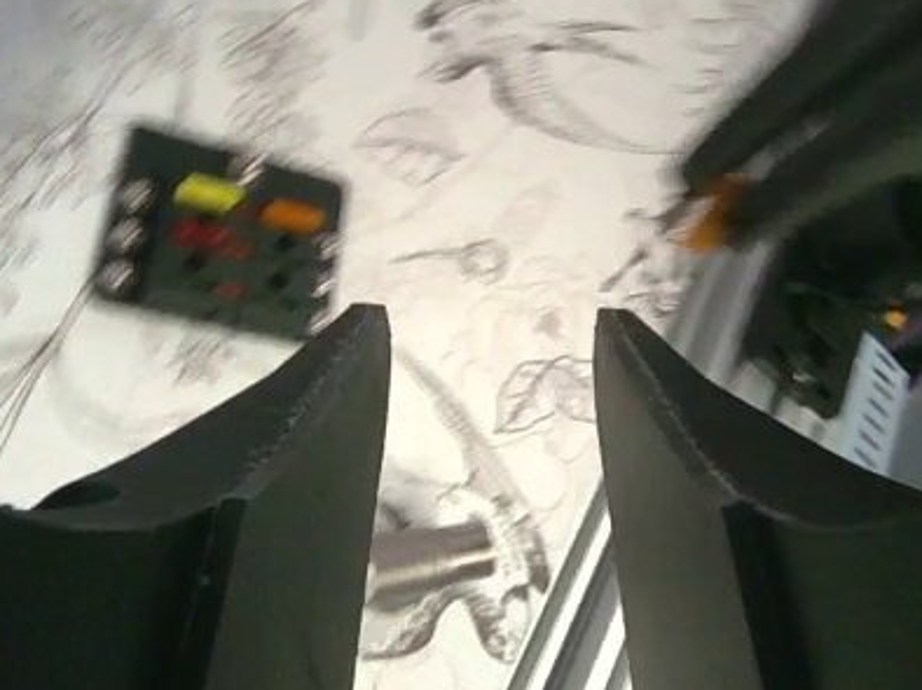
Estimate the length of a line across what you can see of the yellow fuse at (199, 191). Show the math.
Real size ≈ 2.1 cm
Edges: (178, 186), (239, 201)
Size in the image = √((239 - 178)² + (201 - 186)²) = 63 px
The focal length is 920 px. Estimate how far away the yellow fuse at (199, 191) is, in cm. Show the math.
Depth = focal length × real size / size in the image = 920 × 2.1 / 63 = 30.7 cm
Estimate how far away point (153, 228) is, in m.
0.319
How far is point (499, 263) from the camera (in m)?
0.409
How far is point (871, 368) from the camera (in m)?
0.521
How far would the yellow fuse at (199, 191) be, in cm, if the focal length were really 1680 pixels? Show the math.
Depth = focal length × real size / size in the image = 1680 × 2.1 / 63 = 56.0 cm
